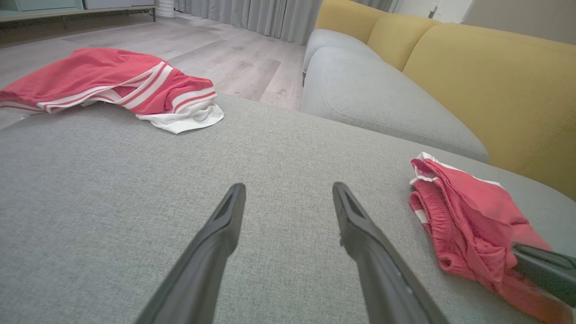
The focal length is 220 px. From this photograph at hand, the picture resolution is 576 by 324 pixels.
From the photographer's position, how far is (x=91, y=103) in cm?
29.2

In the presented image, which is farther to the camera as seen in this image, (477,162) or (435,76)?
(435,76)

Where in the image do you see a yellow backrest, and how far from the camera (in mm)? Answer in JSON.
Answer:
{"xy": [494, 80], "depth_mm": 750}

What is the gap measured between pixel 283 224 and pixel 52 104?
0.33 meters

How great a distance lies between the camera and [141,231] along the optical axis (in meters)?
0.18

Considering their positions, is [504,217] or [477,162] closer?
[504,217]

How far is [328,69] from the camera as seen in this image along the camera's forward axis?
93.0 centimetres

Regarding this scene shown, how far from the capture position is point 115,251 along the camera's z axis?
0.16 metres

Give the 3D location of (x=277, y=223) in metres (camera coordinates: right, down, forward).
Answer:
(-0.010, 0.049, 0.208)

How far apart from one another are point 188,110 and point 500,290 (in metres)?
0.39

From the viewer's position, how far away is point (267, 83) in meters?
1.63

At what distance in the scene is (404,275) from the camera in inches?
2.44

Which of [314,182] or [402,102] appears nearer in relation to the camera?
[314,182]

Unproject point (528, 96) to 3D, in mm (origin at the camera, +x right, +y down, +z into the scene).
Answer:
(724, -228, 620)

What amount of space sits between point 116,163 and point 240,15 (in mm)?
3798

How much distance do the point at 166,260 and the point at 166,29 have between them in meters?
2.85

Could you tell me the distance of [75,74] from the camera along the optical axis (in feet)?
0.94

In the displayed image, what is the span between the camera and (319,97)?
70.6 centimetres
